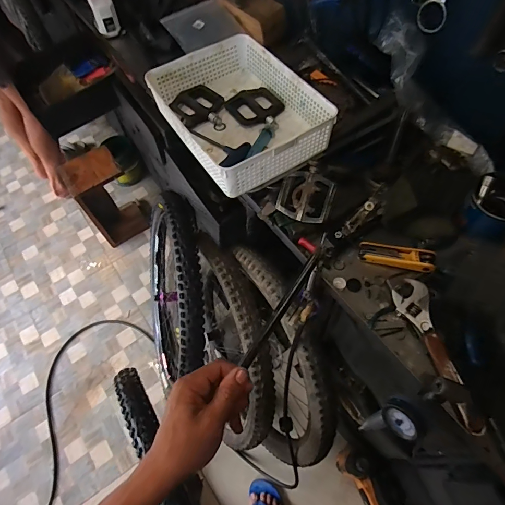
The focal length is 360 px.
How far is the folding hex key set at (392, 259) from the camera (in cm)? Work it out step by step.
Edge pixels: (358, 253), (434, 263)
Actual size: about 14.1 cm
Size in the image = sqrt((434 - 358)^2 + (263 - 253)^2) = 77 px
Depth = focal length * actual size / size in the image = 360 * 14.1 / 77 = 65.9 cm
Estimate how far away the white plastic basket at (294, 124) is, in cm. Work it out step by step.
Edge pixels: (197, 50), (291, 171)
Actual size: about 30.3 cm
Size in the image = sqrt((291 - 197)^2 + (171 - 50)^2) = 153 px
Depth = focal length * actual size / size in the image = 360 * 30.3 / 153 = 71.3 cm
